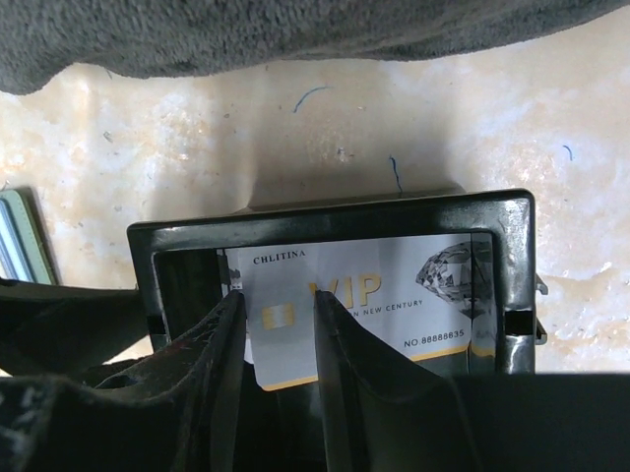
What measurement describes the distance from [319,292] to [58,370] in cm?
13.2

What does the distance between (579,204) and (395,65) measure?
9.4 cm

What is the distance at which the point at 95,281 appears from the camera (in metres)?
0.242

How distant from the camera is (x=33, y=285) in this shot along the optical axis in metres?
0.175

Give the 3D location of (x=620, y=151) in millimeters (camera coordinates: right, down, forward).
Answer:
(118, -32, 169)

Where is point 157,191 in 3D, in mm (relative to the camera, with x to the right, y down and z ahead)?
(-82, -23, 218)

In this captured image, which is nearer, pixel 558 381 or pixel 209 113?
pixel 558 381

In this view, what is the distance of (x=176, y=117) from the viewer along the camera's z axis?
8.08 inches

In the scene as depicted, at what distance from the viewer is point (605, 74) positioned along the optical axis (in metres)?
0.164

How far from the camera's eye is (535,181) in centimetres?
17.8

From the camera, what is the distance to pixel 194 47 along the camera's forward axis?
2.89 inches

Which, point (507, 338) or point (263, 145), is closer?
point (507, 338)

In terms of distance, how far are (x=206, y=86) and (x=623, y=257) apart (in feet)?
0.639

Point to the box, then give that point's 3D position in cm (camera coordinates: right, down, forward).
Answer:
(319, 221), at (0.1, -0.4, 13.5)

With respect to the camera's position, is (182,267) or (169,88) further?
(169,88)

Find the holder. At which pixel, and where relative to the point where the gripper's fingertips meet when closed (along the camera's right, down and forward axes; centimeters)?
(38,241), offset (-15.0, -1.8, 9.1)

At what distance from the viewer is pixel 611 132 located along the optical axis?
16.8 cm

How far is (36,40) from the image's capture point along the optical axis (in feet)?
0.211

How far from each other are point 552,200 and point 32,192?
10.49 inches
